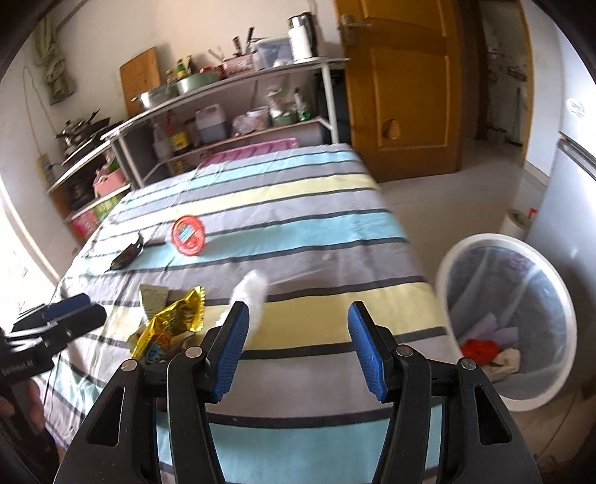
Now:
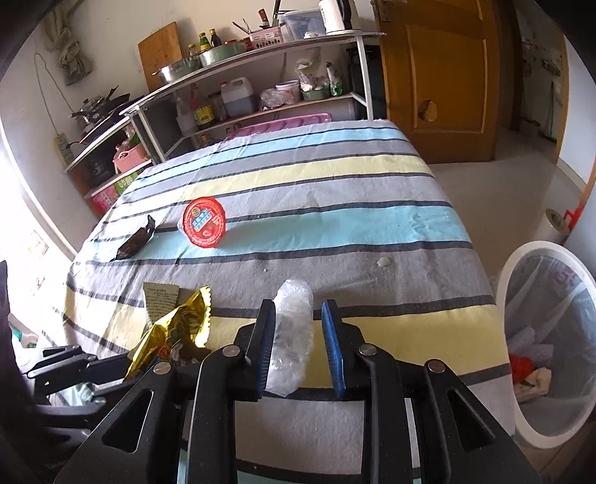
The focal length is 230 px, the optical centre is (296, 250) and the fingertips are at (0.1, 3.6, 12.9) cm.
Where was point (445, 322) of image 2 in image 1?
[380, 297]
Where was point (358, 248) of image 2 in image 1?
[308, 248]
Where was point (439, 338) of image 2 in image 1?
[375, 309]
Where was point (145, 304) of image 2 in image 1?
[141, 302]
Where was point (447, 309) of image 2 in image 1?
[381, 287]
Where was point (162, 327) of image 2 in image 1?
[161, 318]
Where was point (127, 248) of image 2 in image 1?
[121, 260]
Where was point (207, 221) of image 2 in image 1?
[190, 234]
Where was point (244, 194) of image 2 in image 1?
[219, 213]
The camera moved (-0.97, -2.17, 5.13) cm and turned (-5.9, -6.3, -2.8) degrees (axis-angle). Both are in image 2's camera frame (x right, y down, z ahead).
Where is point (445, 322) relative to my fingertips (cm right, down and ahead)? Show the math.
Match in image 1: (380, 297)
Lens distortion: too large to triangulate
Depth ≈ 11.6 cm
Right of the camera ≈ 9.3 cm
Down from the camera ≈ 4.5 cm
Offset = (right, down, depth) - fingertips = (9.3, 4.5, 11.6) - (0.1, 3.6, 12.9) = (9.2, 0.9, -1.3) cm
Would the fingertips close on that exact spot? no
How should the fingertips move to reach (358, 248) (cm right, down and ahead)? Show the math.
Match in image 1: (308, 248)
Lens distortion: small
Corrected for the turn = (308, 248) rotated by (5.9, 6.3, 2.8) degrees = (334, 225)
Shift in x = 334 - 358 = -24 px
Pixels from centre = 334 - 296 = 38 px
Depth = (focal length * move right - pixels from centre * move ahead) / shift = (230 * (-0.97) - 38 * 5.13) / (-24) = (-223.1 - 194.94) / (-24) = -418.04 / (-24) = 17.4 cm
Right of the camera = (x - centre x) * depth / focal length = (358 - 296) * 17.4 / 230 = 4.7 cm
Down from the camera = (y - centre y) * depth / focal length = (248 - 250) * 17.4 / 230 = -0.2 cm
Offset = (right, down, depth) - fingertips = (4.7, -0.2, 17.4) - (0.1, 3.6, 12.9) = (4.6, -3.8, 4.5) cm
Would the fingertips close on that exact spot? no
